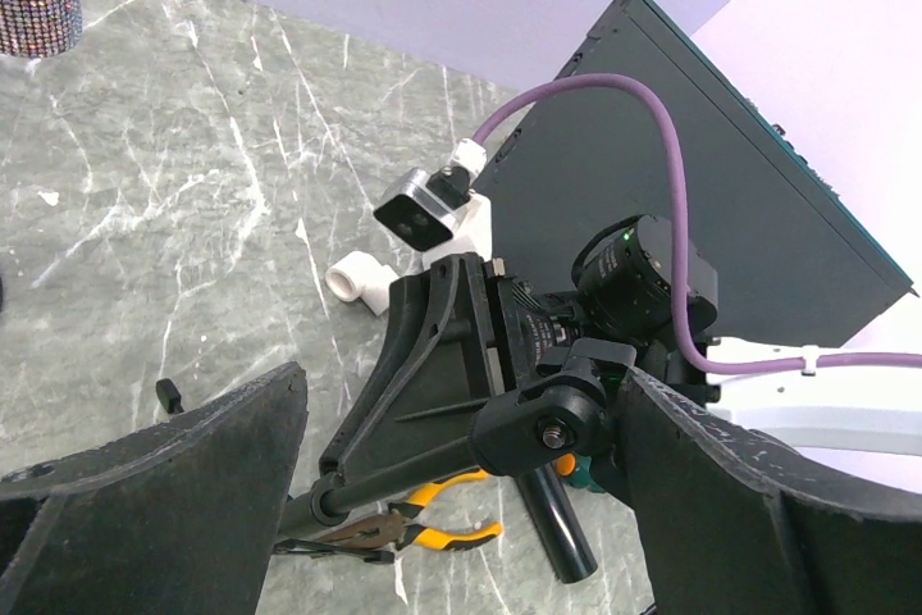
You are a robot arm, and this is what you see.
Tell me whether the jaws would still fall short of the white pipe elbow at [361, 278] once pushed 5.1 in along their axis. Yes.
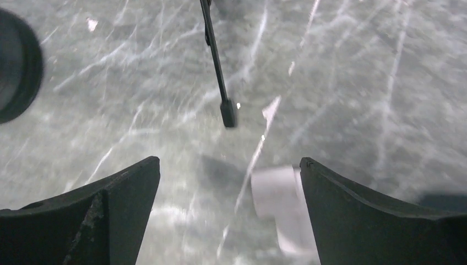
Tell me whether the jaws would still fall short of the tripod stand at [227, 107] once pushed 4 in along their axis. No.
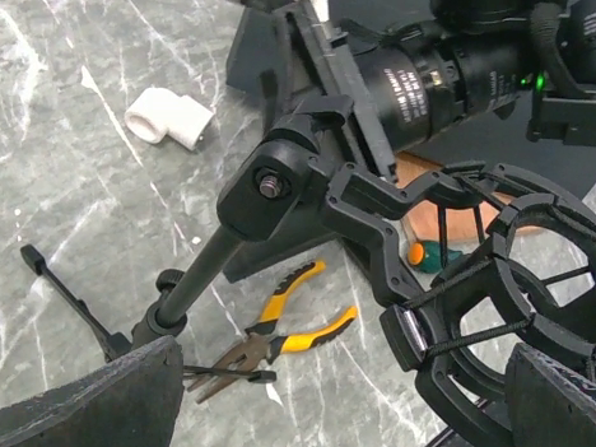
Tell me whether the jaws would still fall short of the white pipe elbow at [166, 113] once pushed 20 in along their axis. No.
